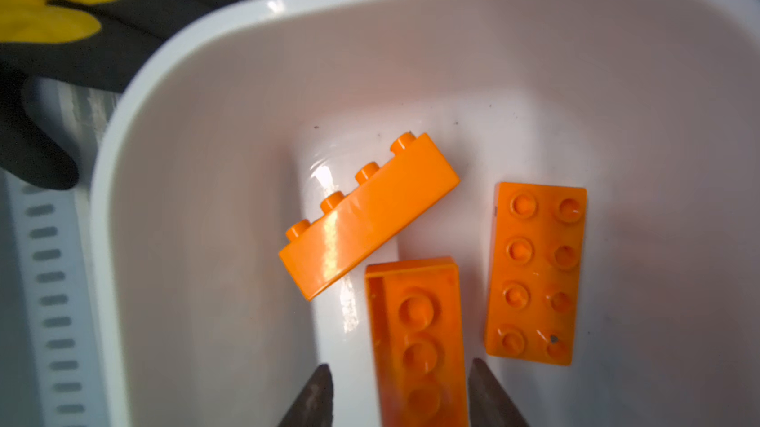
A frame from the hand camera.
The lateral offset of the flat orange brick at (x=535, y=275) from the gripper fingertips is 5.4 cm right.
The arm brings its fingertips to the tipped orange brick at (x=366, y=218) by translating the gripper 0.8 cm left, 3.9 cm up and 2.5 cm forward.
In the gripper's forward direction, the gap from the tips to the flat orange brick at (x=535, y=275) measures 2.9 cm.
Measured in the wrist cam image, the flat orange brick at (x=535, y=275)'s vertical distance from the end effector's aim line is 1.5 cm up.
